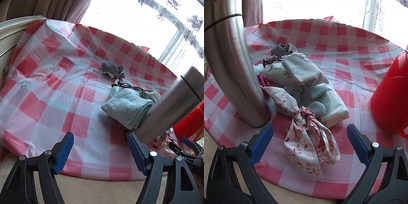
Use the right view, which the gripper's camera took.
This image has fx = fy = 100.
From the lens, the steel flask at (235, 66) is about 0.087 m away.
The camera's distance to the checked cloth at (340, 51) comes out to 0.403 m.
Measured from the camera, the closer of the white packet at (337, 111) and the floral cloth at (309, 141) is the floral cloth.
The Euclidean distance from the striped pouch at (301, 67) to the checked cloth at (340, 51) measures 0.331 m.
From where the picture was taken, the striped pouch at (301, 67) is about 0.183 m away.
The estimated distance from the steel flask at (235, 66) to the white packet at (337, 111) is 0.169 m.
